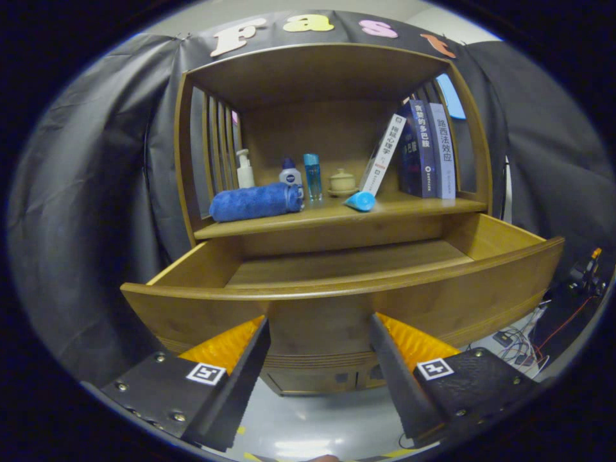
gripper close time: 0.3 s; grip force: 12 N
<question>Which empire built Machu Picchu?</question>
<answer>The Inca Empire.</answer>
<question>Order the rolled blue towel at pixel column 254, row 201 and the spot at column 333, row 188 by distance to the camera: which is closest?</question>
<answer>The rolled blue towel at pixel column 254, row 201.</answer>
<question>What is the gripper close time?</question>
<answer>0.3 s</answer>
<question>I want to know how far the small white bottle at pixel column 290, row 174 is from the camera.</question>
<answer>0.558 m.</answer>
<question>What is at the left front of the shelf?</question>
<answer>A rolled blue towel.</answer>
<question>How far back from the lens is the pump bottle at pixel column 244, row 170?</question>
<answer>0.530 m.</answer>
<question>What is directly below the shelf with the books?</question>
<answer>An open, empty wooden drawer.</answer>
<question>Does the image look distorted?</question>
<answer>Yes, a wide fisheye lens curves the straight edges.</answer>
